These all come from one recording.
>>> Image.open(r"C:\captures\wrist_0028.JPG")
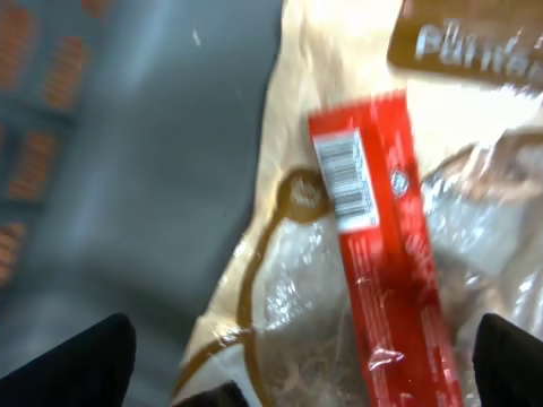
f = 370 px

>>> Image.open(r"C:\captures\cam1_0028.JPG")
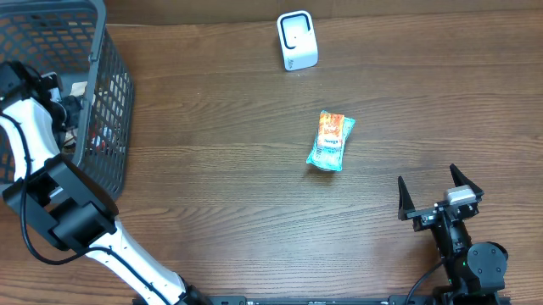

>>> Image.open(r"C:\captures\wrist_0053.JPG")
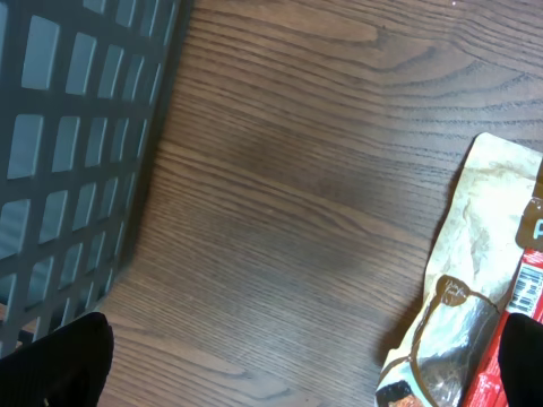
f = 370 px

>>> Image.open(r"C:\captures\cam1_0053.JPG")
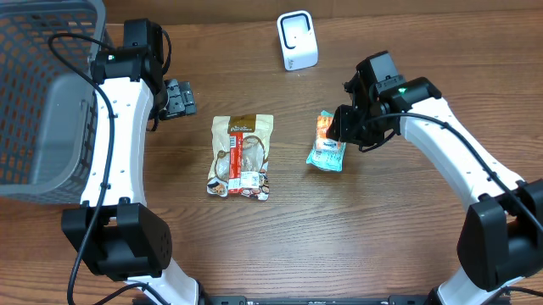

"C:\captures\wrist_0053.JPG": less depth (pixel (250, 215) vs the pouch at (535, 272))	the pouch at (535, 272)
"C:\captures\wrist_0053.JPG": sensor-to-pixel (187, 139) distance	28.9 centimeters
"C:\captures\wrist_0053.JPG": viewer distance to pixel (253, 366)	31.0 centimeters
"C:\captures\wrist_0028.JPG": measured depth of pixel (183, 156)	15.5 centimeters
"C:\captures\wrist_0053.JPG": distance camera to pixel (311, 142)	26.6 centimeters
